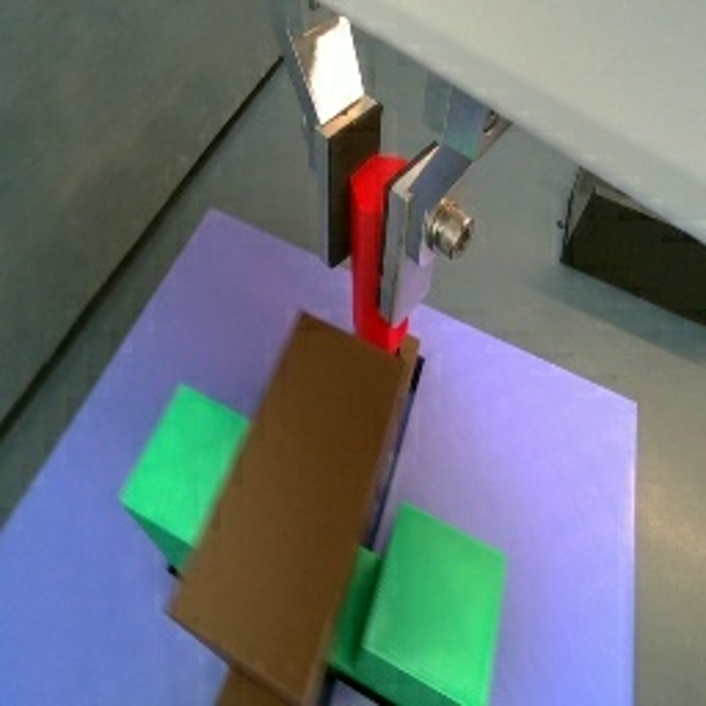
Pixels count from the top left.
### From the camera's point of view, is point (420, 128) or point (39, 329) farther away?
point (420, 128)

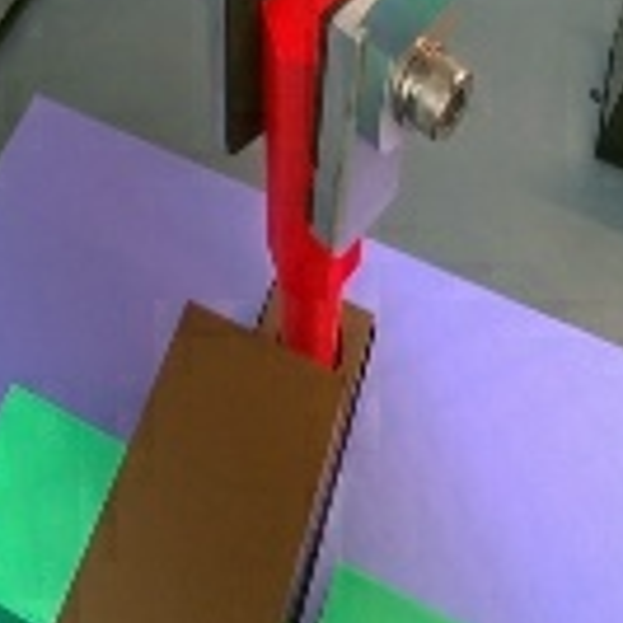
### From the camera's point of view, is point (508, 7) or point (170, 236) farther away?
point (508, 7)

